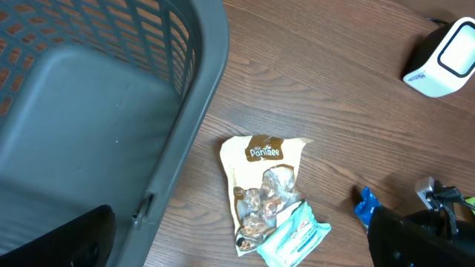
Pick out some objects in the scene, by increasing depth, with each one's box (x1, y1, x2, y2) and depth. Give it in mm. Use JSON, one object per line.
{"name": "gray plastic basket", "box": [0, 0, 229, 267], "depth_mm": 385}
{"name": "beige snack bag", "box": [220, 135, 312, 256], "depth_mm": 404}
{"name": "teal and white packet", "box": [258, 201, 331, 267], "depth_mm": 411}
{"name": "white and black device", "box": [403, 17, 475, 97], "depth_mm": 437}

